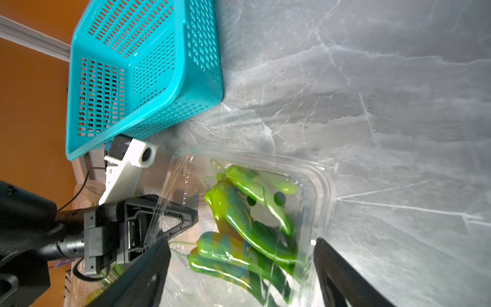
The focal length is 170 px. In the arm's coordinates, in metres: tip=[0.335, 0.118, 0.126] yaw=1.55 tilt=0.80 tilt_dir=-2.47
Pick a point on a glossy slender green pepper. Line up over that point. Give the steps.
Glossy slender green pepper: pixel (225, 248)
Spot straight below the gripper: (298, 210)
Offset right in the picture ≈ -0.050 m
Offset up in the picture ≈ -0.027 m
Picture right, in the arm's axes = (cos(yaw), sin(yaw)) = (cos(1.55), sin(1.55)) = (0.021, 1.000)
Picture up, in the arm's axes = (-sin(yaw), cos(yaw)) = (-1.000, 0.021)
Move = offset right * picture right + offset up * picture up = -0.050 * (0.021, 1.000) + (-0.027) * (-1.000, 0.021) = (0.026, -0.051) m
Target = tip + move = (0.335, 0.118) + (0.026, -0.051) = (0.361, 0.067) m
Length of the move = sqrt(0.026^2 + (-0.051)^2) = 0.057 m
Already lined up (within 0.02 m)? 0.057 >= 0.02, so no
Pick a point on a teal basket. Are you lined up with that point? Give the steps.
Teal basket: pixel (145, 74)
Spot straight below the gripper: (298, 210)
Offset right in the picture ≈ -0.326 m
Offset up in the picture ≈ 0.244 m
Picture right, in the arm's axes = (cos(yaw), sin(yaw)) = (cos(1.55), sin(1.55)) = (0.021, 1.000)
Picture up, in the arm's axes = (-sin(yaw), cos(yaw)) = (-1.000, 0.021)
Move = offset right * picture right + offset up * picture up = -0.326 * (0.021, 1.000) + 0.244 * (-1.000, 0.021) = (-0.251, -0.321) m
Target = tip + move = (0.335, 0.118) + (-0.251, -0.321) = (0.084, -0.203) m
Length of the move = sqrt((-0.251)^2 + (-0.321)^2) = 0.407 m
Lined up (within 0.02 m)? 0.407 >= 0.02, so no
